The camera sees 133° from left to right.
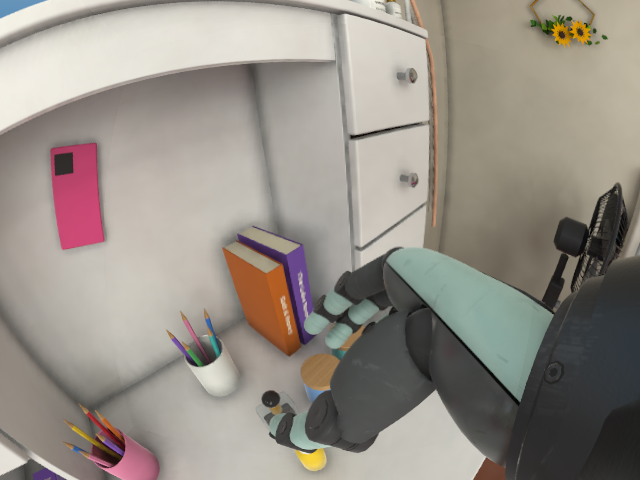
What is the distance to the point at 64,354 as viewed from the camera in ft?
0.998

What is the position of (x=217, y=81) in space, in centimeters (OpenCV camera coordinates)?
(-17.3, -26.7, 39.0)

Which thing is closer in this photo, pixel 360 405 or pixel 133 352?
pixel 360 405

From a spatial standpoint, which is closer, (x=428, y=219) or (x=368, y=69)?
(x=368, y=69)

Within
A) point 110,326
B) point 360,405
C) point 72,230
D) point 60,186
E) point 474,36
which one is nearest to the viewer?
point 360,405

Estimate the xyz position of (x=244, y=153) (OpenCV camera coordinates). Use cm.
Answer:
(-13.8, -15.8, 47.6)

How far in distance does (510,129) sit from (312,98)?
105.4 centimetres

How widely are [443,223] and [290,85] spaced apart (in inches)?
49.55

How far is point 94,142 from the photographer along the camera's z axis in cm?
28.5

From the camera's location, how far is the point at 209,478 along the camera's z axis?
27.4cm

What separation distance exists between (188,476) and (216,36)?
0.559m

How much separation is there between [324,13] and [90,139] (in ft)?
1.185

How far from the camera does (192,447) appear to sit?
31.8 cm

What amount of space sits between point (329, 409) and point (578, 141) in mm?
1309

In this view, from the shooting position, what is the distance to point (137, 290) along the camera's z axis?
397 mm

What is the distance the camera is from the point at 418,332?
0.069m

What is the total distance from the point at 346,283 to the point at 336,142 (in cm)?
26.4

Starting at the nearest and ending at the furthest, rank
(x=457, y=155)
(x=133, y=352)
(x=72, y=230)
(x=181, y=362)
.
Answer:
(x=72, y=230) < (x=133, y=352) < (x=181, y=362) < (x=457, y=155)

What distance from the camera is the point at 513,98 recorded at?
0.859 metres

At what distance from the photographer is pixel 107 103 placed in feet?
0.916

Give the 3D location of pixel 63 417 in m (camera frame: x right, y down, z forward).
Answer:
(-0.426, 0.294, 0.244)

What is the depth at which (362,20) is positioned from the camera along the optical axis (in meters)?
0.284
